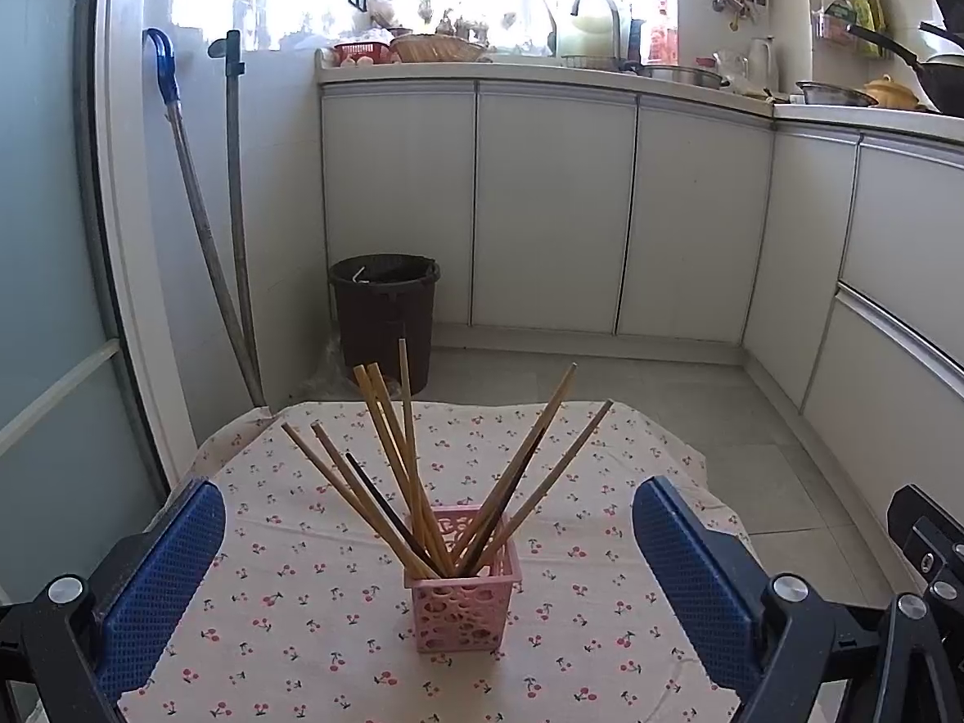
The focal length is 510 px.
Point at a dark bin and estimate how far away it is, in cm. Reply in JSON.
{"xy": [385, 318], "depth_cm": 109.3}
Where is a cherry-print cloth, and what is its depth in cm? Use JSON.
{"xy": [350, 711], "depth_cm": 29.3}
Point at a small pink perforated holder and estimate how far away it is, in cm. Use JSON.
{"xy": [465, 588], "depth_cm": 30.9}
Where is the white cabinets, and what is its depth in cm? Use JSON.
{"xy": [555, 203], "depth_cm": 120.7}
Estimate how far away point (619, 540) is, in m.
0.445
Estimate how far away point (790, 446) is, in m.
0.966
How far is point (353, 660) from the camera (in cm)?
33.5
